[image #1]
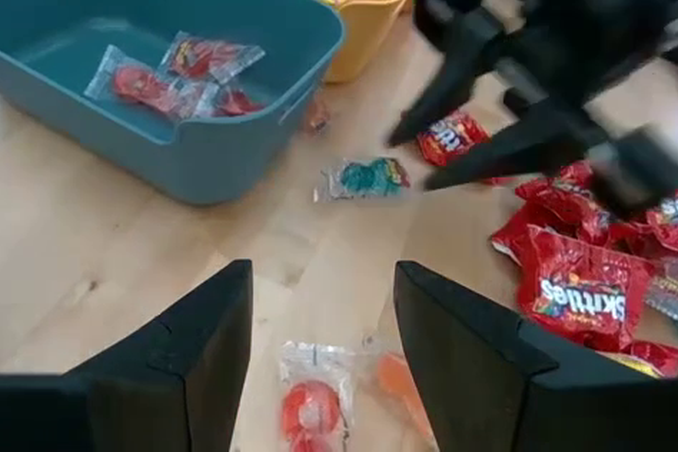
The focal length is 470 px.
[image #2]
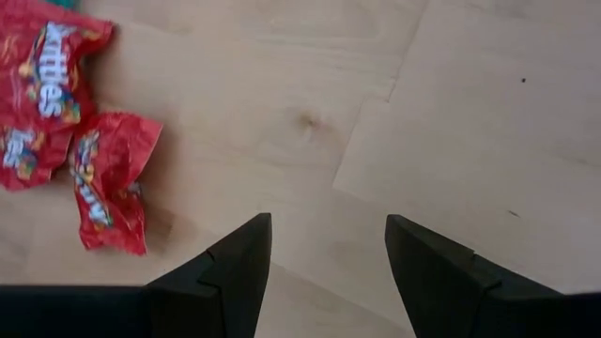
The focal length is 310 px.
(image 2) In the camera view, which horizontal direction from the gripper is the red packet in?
Left.
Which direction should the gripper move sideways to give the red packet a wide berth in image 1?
Left.
